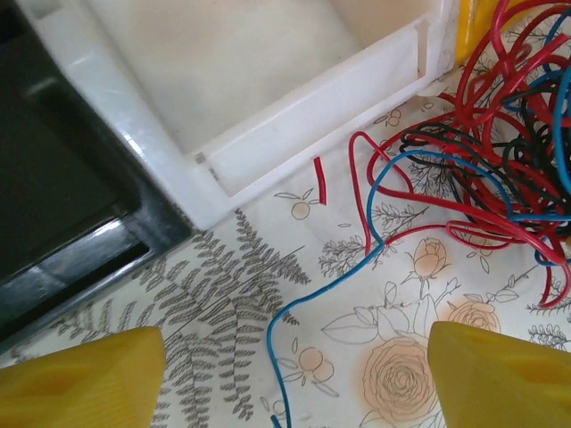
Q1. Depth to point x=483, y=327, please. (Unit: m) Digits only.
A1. 0.164

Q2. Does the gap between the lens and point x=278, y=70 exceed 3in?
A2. yep

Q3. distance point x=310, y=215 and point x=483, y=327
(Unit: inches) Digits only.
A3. 3.9

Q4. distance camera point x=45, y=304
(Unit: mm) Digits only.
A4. 120

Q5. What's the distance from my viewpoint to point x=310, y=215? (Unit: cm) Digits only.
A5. 16.0

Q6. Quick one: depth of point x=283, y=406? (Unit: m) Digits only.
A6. 0.152

